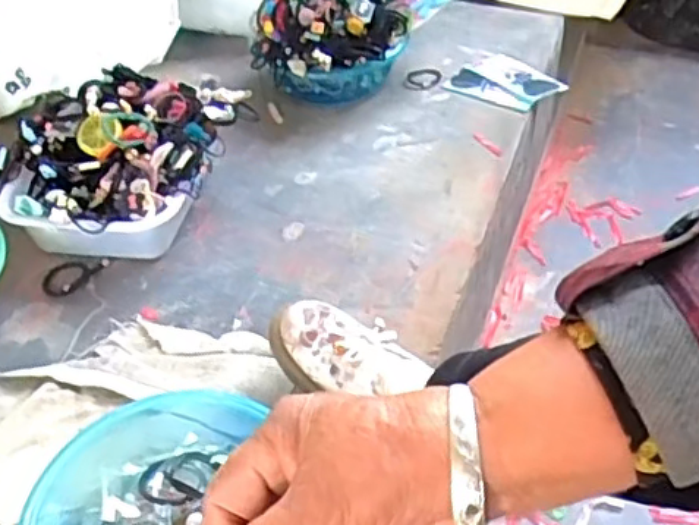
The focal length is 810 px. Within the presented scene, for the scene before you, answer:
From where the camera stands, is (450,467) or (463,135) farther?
(463,135)

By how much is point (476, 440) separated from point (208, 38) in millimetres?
1197

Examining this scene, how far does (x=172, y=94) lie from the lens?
1.004 m

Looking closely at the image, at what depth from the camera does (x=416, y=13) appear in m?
1.192

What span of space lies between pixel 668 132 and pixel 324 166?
677 millimetres

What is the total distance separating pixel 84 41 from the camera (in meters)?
1.220

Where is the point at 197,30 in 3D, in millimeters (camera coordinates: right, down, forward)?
(-253, -385, 1353)

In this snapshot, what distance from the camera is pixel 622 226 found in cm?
124.0

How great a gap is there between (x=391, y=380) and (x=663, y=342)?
1.421 feet

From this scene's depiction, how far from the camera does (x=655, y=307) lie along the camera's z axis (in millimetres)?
284

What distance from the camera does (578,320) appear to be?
0.974 ft

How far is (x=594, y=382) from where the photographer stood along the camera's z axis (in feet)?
0.927

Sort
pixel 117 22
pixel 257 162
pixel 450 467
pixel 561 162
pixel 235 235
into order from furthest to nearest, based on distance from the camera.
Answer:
pixel 561 162
pixel 117 22
pixel 257 162
pixel 235 235
pixel 450 467

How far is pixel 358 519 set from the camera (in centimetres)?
28.2

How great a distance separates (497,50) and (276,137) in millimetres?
400

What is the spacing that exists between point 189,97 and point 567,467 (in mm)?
828

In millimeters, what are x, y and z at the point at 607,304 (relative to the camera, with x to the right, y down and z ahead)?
(93, 15, 292)

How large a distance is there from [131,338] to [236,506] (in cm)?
57.6

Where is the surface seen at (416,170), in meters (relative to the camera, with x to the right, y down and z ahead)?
(0.087, -0.119, 1.056)

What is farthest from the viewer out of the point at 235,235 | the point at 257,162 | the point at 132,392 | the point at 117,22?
the point at 117,22

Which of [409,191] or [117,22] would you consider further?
[117,22]

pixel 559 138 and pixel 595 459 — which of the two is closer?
pixel 595 459

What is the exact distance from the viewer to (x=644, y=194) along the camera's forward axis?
1.292 meters
